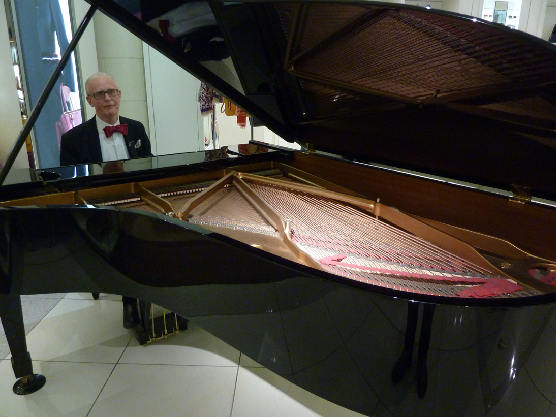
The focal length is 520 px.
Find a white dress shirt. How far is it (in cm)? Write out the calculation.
Location: (112, 142)
Opposite edges: (98, 117), (119, 159)
Size in the image = √((119 − 98)² + (159 − 117)²) = 47 px
Real size ≈ 25.3 cm
Depth = focal length × real size ÷ size in the image = 520 × 25.3 ÷ 47 = 279.9 cm
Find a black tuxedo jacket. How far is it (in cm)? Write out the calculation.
Location: (91, 143)
Opposite edges: (60, 148), (148, 136)
Size in the image = √((148 − 60)² + (148 − 136)²) = 89 px
Real size ≈ 46.4 cm
Depth = focal length × real size ÷ size in the image = 520 × 46.4 ÷ 89 = 271.1 cm
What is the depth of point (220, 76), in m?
2.18
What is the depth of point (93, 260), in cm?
182.5
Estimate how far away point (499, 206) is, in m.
1.79
